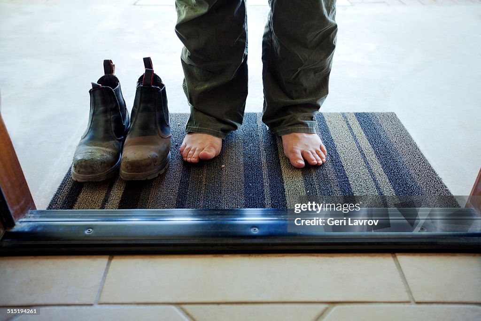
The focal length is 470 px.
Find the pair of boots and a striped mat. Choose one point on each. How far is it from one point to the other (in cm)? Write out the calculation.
Pair of boots: at (125, 131), depth ≈ 103.7 cm
Striped mat: at (270, 170), depth ≈ 99.5 cm
Difference across the image ≈ 33.1 cm
Depth difference = 103.7 − 99.5 = 4.2 cm
Total distance = √(difference across the image² + depth difference²) = √(33.1² + 4.2²) = 33.4 cm
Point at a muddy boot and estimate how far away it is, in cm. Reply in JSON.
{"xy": [147, 129], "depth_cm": 98.9}
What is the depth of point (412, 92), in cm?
130.5
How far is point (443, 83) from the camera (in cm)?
135.3
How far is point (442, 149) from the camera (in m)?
1.07
